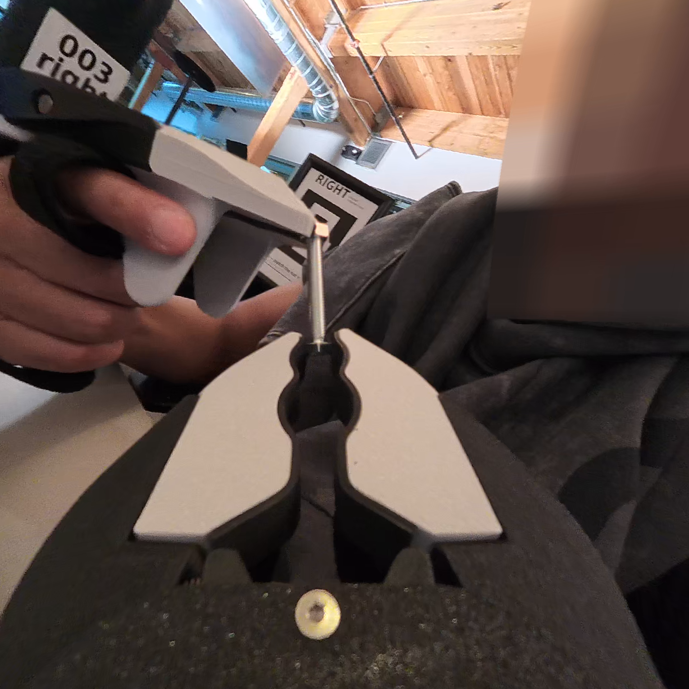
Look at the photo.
Estimate how far from the lens the bolt at 316,289 is. [centimeters] Tell me briefly.
Answer: The depth of the bolt at 316,289 is 12.7 cm.
What's the camera's distance to the spot at 399,263 in centimeters? Answer in a sentence.
Answer: Relative to the camera, the spot at 399,263 sits at a depth of 37.6 cm.
Which would the camera see as farther away: the spot at 445,289 or the spot at 570,431? Answer in a sentence.
Answer: Comparing how far the spot at 445,289 and the spot at 570,431 are from the camera, the farther is the spot at 445,289.
What distance is the spot at 81,45 from the camera at in centimeters? Answer in a sentence.
Answer: The distance between the camera and the spot at 81,45 comes out to 16.3 cm.
At what distance from the camera does the spot at 476,117 appear in centimeters? Answer in a sentence.
Answer: The distance between the lens and the spot at 476,117 is 413.7 cm.
